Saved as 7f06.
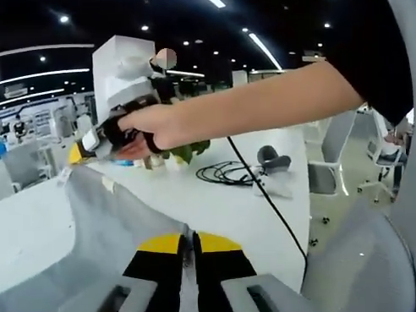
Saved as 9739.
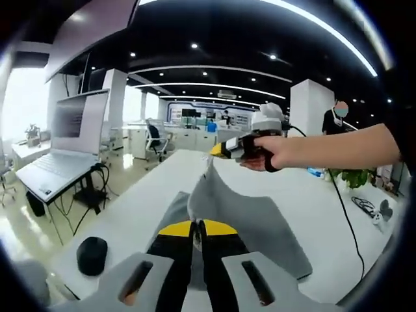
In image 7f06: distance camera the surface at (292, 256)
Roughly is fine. 1 ft
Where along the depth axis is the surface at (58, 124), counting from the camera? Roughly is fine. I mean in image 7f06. 8 ft
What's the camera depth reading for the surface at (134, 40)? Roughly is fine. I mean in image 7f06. 10 ft
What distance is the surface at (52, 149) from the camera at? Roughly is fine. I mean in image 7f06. 6 ft
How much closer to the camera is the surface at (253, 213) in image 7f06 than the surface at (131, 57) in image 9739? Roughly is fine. 7 ft
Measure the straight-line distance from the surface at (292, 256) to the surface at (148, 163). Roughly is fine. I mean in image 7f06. 2 ft
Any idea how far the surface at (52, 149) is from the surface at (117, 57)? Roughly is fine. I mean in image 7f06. 7 ft
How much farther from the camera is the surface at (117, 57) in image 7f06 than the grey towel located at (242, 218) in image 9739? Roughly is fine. 8 ft
